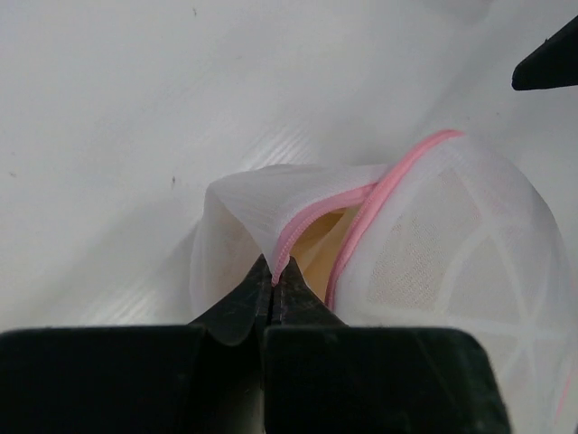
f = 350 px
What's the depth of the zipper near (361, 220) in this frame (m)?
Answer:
Approximately 0.125 metres.
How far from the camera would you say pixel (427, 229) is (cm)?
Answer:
Approximately 13.0 centimetres.
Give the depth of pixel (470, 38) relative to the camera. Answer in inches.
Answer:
Approximately 14.7 inches.
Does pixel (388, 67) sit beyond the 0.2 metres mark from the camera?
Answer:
Yes.
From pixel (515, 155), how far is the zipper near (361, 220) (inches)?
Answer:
Approximately 12.7 inches.
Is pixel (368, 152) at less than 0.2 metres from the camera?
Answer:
No.
